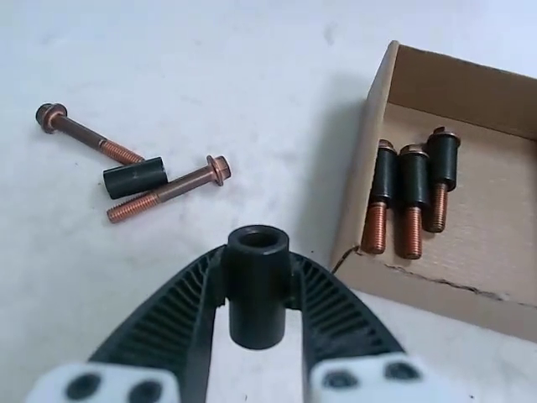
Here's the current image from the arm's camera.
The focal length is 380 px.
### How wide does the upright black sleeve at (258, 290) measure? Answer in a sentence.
I'd say 2.1 centimetres.

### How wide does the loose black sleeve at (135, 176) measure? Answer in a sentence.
I'd say 1.7 centimetres.

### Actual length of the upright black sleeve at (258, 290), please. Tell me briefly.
close to 4.2 centimetres

